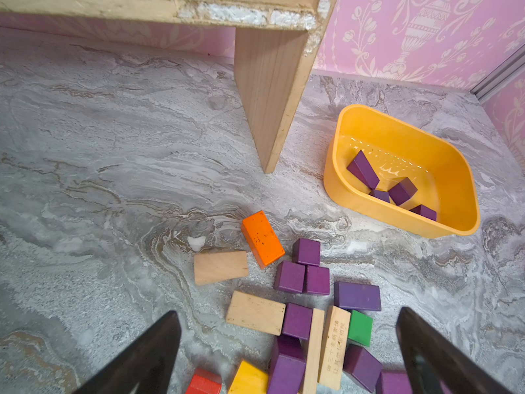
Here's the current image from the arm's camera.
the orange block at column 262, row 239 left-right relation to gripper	left
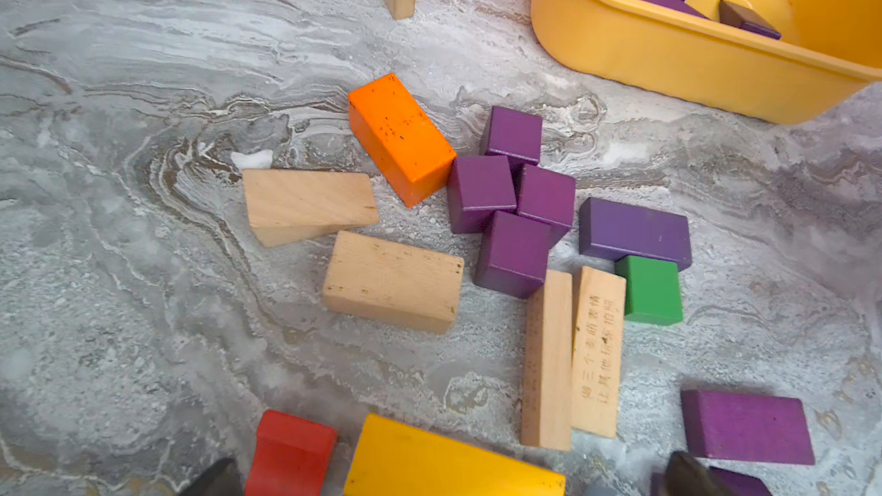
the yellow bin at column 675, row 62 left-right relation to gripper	right
